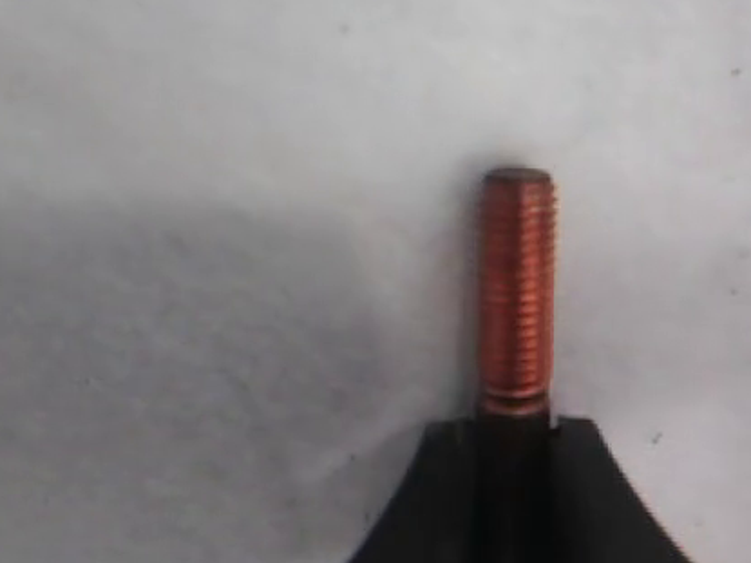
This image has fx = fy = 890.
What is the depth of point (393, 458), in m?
0.125
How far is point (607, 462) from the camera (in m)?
0.105
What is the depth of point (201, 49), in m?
0.102
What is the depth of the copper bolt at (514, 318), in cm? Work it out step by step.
Actual span ≈ 3.0 cm
Opposite edges: (513, 415), (518, 169)
Apparent span = √((518 − 513)² + (415 − 169)²) = 246 px
Depth = focal length × actual span / apparent span = 890 × 3.0 / 246 = 10.9 cm
